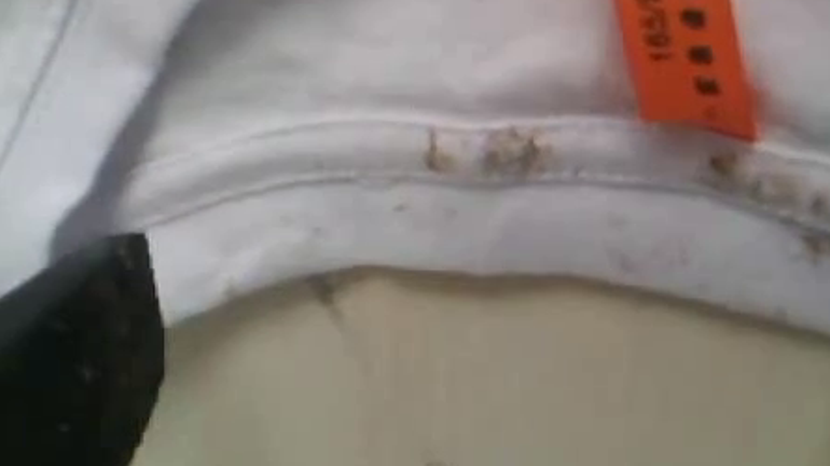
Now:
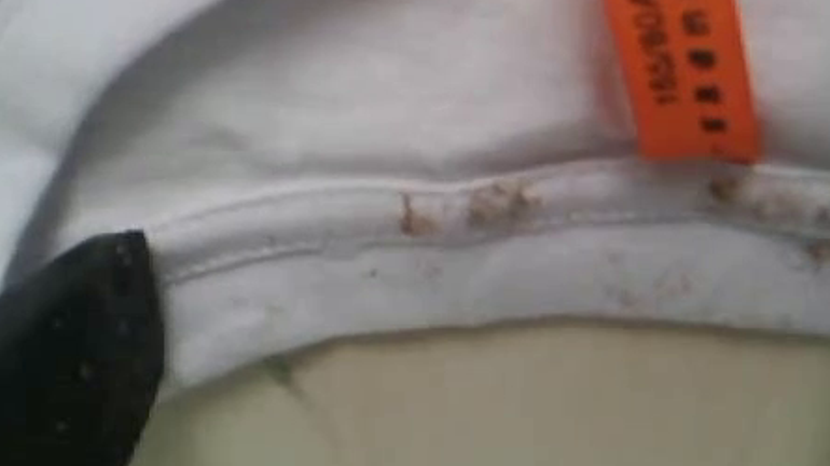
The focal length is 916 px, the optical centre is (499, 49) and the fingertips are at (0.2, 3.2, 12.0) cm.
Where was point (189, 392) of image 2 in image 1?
[240, 298]
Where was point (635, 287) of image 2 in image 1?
[635, 254]
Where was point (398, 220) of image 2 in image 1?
[424, 156]
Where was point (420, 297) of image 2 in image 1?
[438, 237]
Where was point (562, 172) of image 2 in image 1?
[573, 124]
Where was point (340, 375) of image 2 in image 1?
[372, 303]
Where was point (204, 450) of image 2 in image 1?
[251, 357]
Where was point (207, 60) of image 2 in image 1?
out of view
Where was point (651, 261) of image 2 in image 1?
[652, 230]
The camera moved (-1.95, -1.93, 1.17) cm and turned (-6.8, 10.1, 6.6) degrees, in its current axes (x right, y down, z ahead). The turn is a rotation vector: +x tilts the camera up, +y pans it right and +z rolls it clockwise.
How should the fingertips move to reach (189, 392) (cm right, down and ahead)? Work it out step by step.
In image 1: (240, 298)
Lens distortion: small
With the camera's turn undone = (240, 298) rotated by (6.8, -10.1, -6.6) degrees = (91, 235)
Disparity in y = 235 - 392 = -157 px
Pixels from centre = 235 - 49 = 186 px
Depth = (focal length × move down - pixels from centre × move ahead) / disparity = (916 × (-1.93) - 186 × 1.17) / (-157) = (-1767.88 - 217.62) / (-157) = -1985.5 / (-157) = 12.6 cm
Right of the camera = (x - centre x) × depth / focal length = (189 - 499) × 12.6 / 916 = -4.3 cm
Down from the camera = (y - centre y) × depth / focal length = (392 - 49) × 12.6 / 916 = 4.7 cm
Offset = (right, down, depth) - fingertips = (-4.3, 4.7, 12.6) - (0.2, 3.2, 12.0) = (-4.5, 1.5, 0.6) cm
Between the fingers? maybe
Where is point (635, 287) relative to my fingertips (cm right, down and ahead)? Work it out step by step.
In image 1: (635, 254)
Lens distortion: small
With the camera's turn undone = (635, 254) rotated by (6.8, -10.1, -6.6) degrees = (487, 133)
Disparity in y = 133 - 287 = -154 px
Pixels from centre = 133 - 49 = 84 px
Depth = (focal length × move down - pixels from centre × move ahead) / disparity = (916 × (-1.93) - 84 × 1.17) / (-154) = (-1767.88 - 98.28) / (-154) = -1866.16 / (-154) = 12.1 cm
Right of the camera = (x - centre x) × depth / focal length = (635 - 499) × 12.1 / 916 = 1.8 cm
Down from the camera = (y - centre y) × depth / focal length = (287 - 49) × 12.1 / 916 = 3.1 cm
Offset = (right, down, depth) - fingertips = (1.8, 3.1, 12.1) - (0.2, 3.2, 12.0) = (1.6, -0.1, 0.1) cm
Between the fingers? yes
